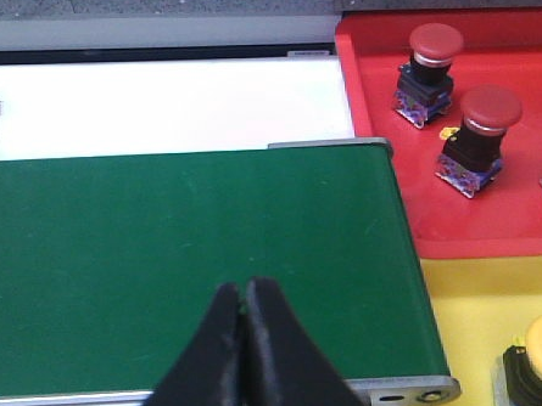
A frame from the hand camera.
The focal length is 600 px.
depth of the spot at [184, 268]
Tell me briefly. That's 324 millimeters.
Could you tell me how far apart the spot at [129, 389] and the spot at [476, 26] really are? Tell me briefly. ~404 millimeters
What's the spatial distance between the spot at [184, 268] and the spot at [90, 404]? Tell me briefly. I'd say 80 millimeters.
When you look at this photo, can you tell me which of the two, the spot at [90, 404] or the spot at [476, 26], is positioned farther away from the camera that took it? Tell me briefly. That's the spot at [476, 26].
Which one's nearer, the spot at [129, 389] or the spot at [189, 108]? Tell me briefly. Pretty sure it's the spot at [129, 389].
